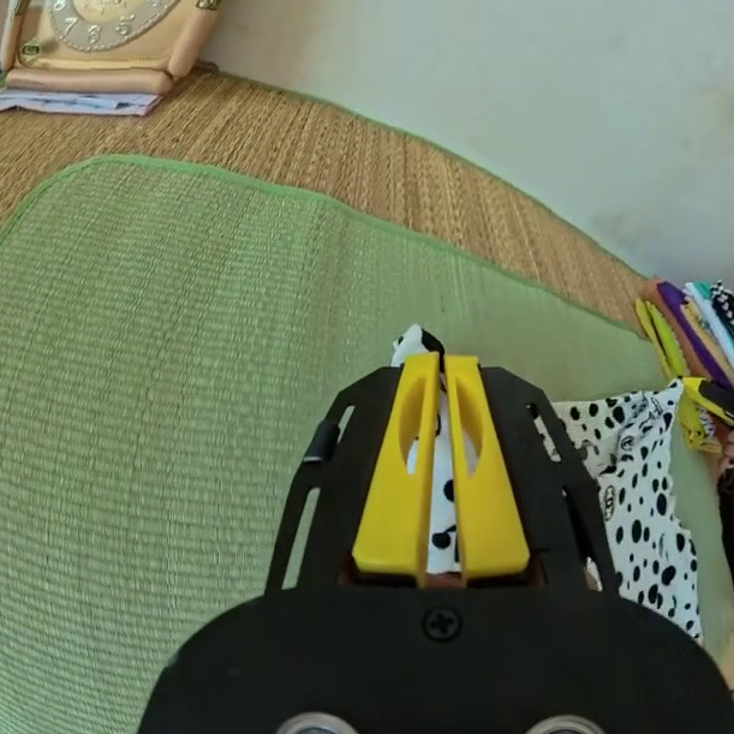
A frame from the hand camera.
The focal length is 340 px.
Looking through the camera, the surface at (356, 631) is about 47 mm away.
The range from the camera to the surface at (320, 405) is 225 mm.
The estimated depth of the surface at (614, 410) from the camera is 339 mm.
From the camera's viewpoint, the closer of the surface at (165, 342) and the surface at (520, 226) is the surface at (165, 342).
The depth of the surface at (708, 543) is 327 mm.
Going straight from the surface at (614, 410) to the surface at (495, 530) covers 392 mm.
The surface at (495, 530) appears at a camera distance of 62 mm.
